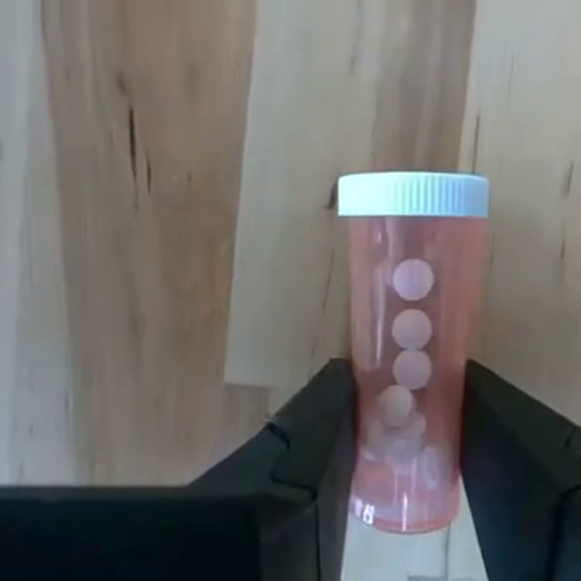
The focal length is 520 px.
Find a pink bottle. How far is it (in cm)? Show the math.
Location: (417, 212)
Endpoints: (413, 173), (413, 531)
Apparent span = 531 - 173 = 358 px
Physical span ≈ 6.4 cm
Distance = focal length · physical span / apparent span = 520 · 6.4 / 358 = 9.3 cm
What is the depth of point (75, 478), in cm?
11.3
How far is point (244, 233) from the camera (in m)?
0.109
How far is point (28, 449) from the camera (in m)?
0.112
